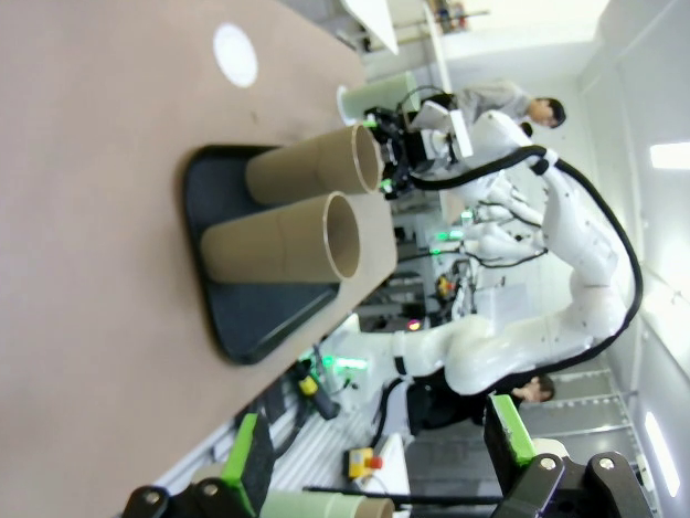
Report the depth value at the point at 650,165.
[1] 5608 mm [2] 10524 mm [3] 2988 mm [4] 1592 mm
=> 3
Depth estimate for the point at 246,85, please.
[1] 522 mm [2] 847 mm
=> 1
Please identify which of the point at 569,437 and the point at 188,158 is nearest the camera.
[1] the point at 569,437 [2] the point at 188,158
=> 2
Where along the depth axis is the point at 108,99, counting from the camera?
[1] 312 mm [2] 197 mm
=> 1
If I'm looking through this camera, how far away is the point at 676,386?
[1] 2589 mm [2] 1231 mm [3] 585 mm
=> 1
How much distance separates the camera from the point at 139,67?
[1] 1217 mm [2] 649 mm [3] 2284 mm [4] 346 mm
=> 4
